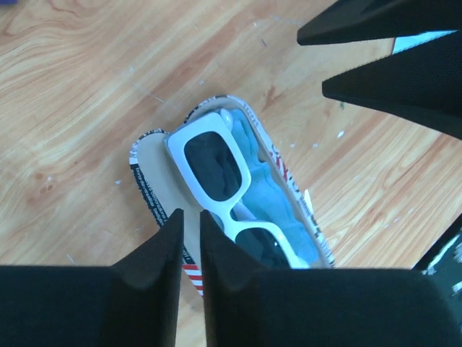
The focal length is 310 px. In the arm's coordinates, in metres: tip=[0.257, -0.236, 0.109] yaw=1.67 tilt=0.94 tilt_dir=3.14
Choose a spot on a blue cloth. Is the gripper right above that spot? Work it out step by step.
Blue cloth: pixel (265, 200)
Where the gripper would land: (172, 206)
Gap right in the image ≈ 0.063 m
Gap up in the image ≈ 0.007 m
Image right, in the arm's axes = (cos(yaw), sin(yaw)) = (cos(1.67), sin(1.67)) = (-0.099, 0.995)
Image up, in the arm's axes = (-sin(yaw), cos(yaw)) = (-0.995, -0.099)
Move = gap right × image right + gap up × image up = 0.063 × (-0.099, 0.995) + 0.007 × (-0.995, -0.099) = (-0.013, 0.062) m
Goal = tip + move = (0.257, -0.236) + (-0.013, 0.062) = (0.244, -0.174) m
Distance to move = √((-0.013)² + 0.062²) = 0.063 m
Lined up (within 0.02 m)? 0.063 ≥ 0.02, so no
